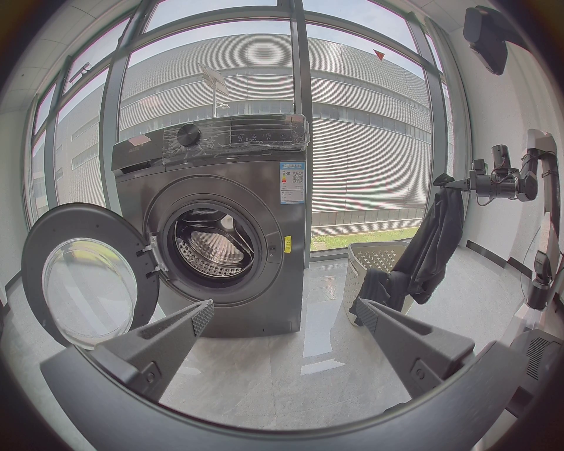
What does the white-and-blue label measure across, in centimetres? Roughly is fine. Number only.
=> 7
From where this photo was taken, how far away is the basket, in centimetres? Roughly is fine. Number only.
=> 73
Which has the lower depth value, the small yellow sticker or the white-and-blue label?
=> white-and-blue label
